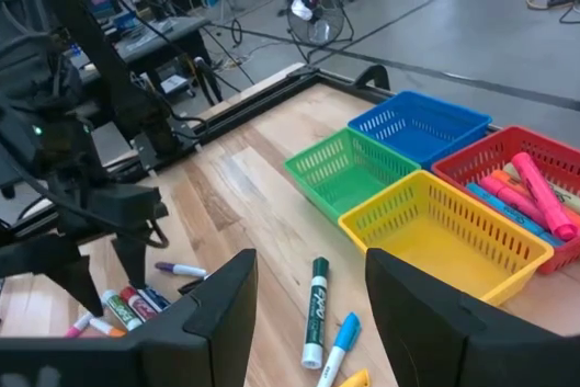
Suppose someone nudged the pink marker located at (563, 228) closer to the gripper. In the camera's view, would it shift left or right?
left
Suppose a robot labels objects in order along a horizontal pass, and the green label located at (318, 292) gets a later label than the pink marker located at (563, 228). Did it start at the right or left?
right
If the photo were a map with north at the top, would the green marker located at (311, 361) be south of the pink marker located at (563, 228)?
yes
If the robot collected items in top-down order as shown in the photo, which of the pink marker located at (563, 228) or the green marker located at (311, 361) would be collected earlier?
the pink marker
